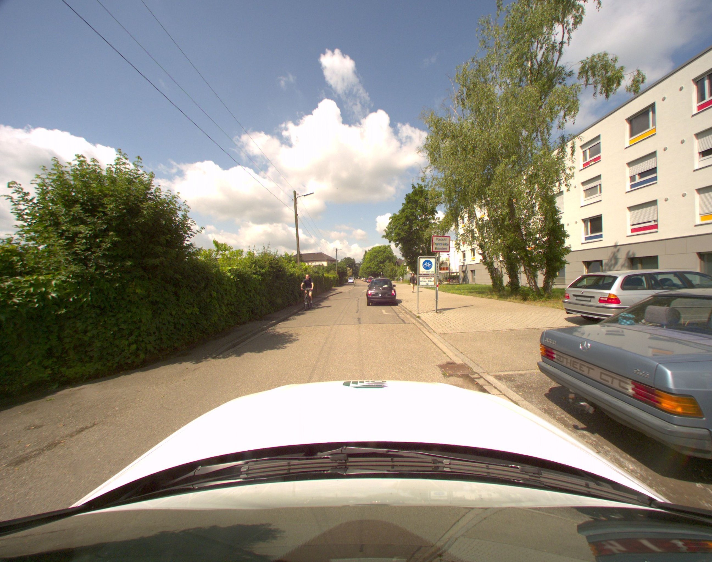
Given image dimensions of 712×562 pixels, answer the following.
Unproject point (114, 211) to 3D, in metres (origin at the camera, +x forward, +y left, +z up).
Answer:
(4.14, 3.82, 1.05)

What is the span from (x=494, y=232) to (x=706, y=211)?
450 inches

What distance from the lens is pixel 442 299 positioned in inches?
597

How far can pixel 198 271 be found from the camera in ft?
21.9

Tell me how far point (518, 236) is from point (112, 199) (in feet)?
45.0

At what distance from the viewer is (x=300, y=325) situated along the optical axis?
8875mm

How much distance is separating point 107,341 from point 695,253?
23.6 metres

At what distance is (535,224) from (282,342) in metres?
10.3

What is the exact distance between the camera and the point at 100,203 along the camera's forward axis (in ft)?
14.3

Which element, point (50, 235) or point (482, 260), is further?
point (482, 260)

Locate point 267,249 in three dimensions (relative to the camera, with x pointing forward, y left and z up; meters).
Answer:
(12.46, 4.36, 1.36)

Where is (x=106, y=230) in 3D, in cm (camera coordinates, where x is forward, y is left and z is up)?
(434, 415, 79)

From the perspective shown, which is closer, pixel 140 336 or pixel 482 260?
pixel 140 336

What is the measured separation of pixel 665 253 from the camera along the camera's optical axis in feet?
49.5

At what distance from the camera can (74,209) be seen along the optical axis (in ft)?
13.9

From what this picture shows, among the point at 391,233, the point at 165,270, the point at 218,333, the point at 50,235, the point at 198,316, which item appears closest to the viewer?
the point at 50,235

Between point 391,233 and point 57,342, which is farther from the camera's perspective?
point 391,233

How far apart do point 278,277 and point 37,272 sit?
926 centimetres

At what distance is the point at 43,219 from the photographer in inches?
166

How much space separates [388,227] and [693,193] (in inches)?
1185

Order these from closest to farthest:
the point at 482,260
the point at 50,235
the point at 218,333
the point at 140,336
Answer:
the point at 50,235 → the point at 140,336 → the point at 218,333 → the point at 482,260

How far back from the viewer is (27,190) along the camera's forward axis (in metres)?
4.00

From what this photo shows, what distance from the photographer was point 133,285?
4.75 metres
